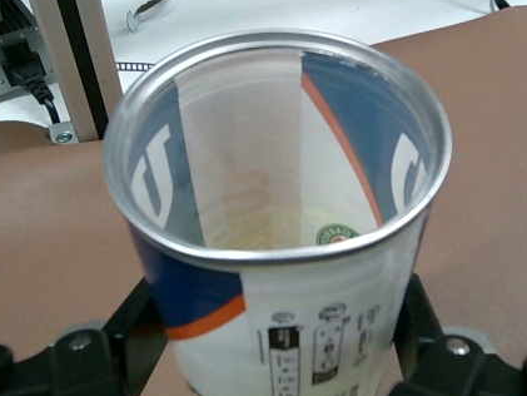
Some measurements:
- Measure how far the can located at (284, 236) is from the gripper's fingertips. Answer in millimeters. Return JSON.
- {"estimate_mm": 35}
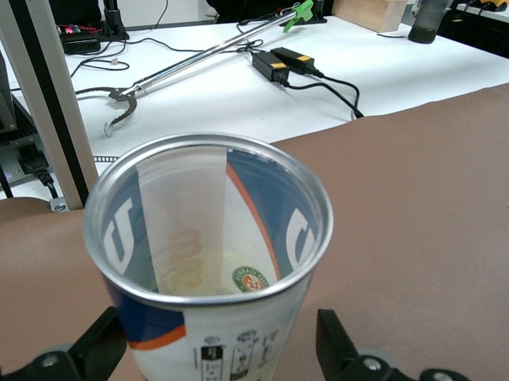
- Measure how far the metal post located at (41, 101) is from the gripper's fingertips. Answer in millimeters. Return JSON.
- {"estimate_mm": 248}
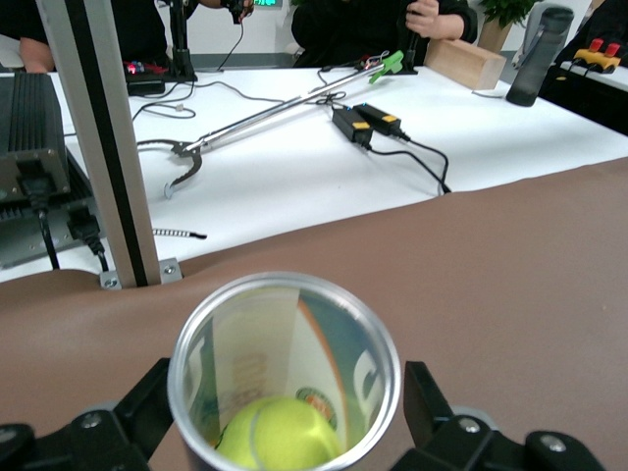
- Measure how far the metal post located at (98, 148) is from the gripper's fingertips. Answer in millimeters. Return JSON.
- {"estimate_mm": 238}
